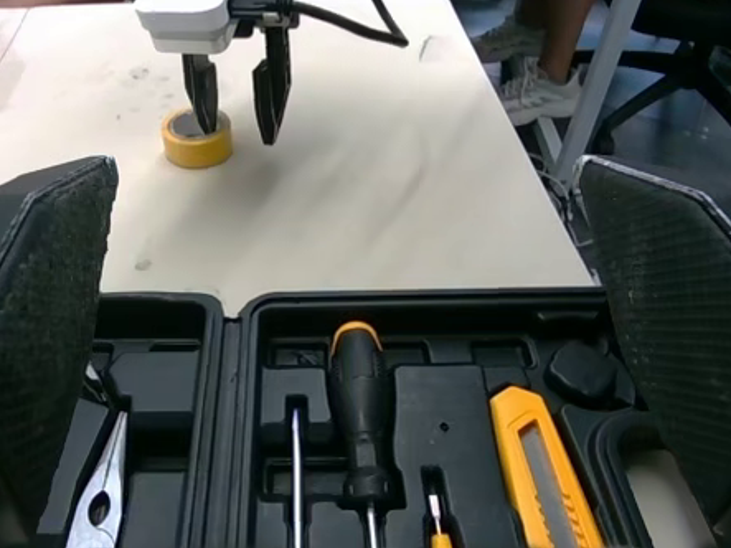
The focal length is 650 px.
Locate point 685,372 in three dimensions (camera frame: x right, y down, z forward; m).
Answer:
(0.036, 0.011, 0.077)

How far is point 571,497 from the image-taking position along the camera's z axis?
250mm

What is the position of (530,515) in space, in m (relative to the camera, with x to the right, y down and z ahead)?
(0.059, 0.087, 0.245)

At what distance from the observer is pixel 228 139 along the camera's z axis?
43.1 centimetres

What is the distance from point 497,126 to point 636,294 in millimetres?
421

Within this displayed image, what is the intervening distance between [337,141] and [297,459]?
0.267m

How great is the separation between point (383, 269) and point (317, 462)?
0.139 meters

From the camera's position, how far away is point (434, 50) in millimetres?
572

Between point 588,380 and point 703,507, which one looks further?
point 588,380

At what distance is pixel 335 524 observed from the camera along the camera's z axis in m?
0.245

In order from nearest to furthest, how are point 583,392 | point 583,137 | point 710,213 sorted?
1. point 710,213
2. point 583,392
3. point 583,137

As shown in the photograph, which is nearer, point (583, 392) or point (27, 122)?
point (583, 392)

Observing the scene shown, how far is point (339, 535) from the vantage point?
0.793 ft

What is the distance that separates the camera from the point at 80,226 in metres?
0.080

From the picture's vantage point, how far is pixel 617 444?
10.53 inches

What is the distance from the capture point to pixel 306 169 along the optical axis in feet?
1.436

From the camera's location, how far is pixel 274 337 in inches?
11.69

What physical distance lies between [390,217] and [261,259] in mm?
88

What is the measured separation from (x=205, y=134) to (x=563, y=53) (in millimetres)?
1192

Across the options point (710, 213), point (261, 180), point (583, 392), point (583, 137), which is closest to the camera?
point (710, 213)

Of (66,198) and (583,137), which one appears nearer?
(66,198)

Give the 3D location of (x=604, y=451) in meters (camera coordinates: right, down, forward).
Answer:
(0.092, 0.068, 0.263)

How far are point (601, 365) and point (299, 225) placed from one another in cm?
19.0
